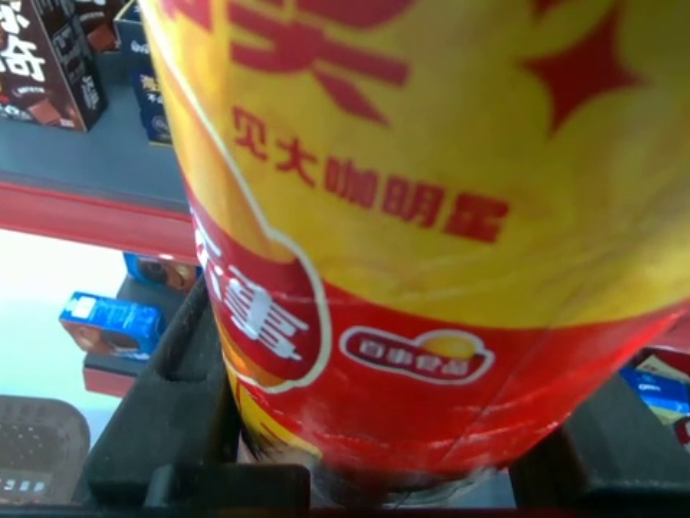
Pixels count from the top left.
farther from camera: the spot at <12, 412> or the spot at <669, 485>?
spot at <12, 412>
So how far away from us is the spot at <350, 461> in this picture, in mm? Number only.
72
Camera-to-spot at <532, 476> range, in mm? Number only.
81
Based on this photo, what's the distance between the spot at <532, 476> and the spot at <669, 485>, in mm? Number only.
19
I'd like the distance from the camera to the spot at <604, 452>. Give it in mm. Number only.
72
